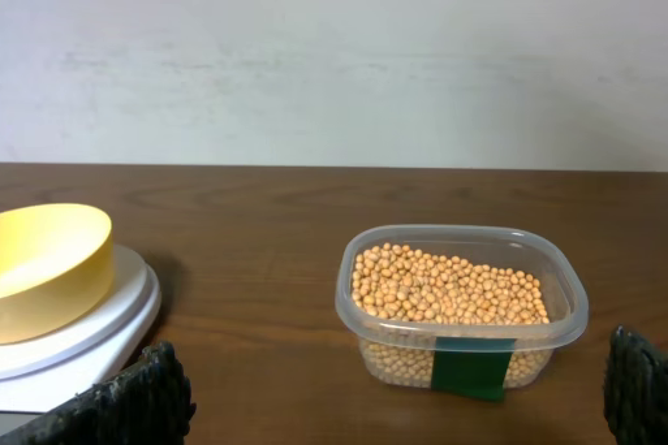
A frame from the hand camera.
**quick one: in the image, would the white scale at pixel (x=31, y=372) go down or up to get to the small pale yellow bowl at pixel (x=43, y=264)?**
up

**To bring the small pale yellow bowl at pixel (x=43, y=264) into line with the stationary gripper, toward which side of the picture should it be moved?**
right

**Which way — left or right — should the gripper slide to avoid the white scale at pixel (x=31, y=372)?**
right

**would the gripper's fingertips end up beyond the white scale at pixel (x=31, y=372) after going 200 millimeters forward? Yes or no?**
yes

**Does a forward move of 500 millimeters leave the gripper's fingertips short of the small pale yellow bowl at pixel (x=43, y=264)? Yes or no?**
no

